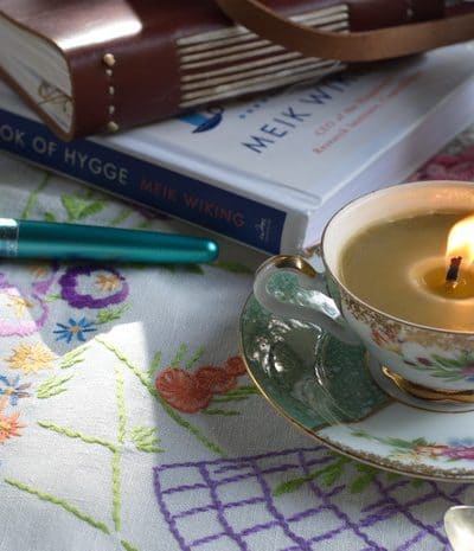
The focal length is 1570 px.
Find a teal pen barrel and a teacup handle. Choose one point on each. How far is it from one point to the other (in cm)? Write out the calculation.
Teal pen barrel: at (109, 244), depth ~ 52.5 cm
Teacup handle: at (307, 283), depth ~ 47.1 cm
Difference across the image ~ 6.5 cm
Depth difference = 52.5 - 47.1 = 5.4 cm
Distance = sqrt(difference across the image**2 + depth difference**2) = sqrt(6.5**2 + 5.4**2) = 8.5 cm
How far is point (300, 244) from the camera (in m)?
0.526
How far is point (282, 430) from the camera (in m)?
0.459
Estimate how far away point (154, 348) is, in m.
0.491
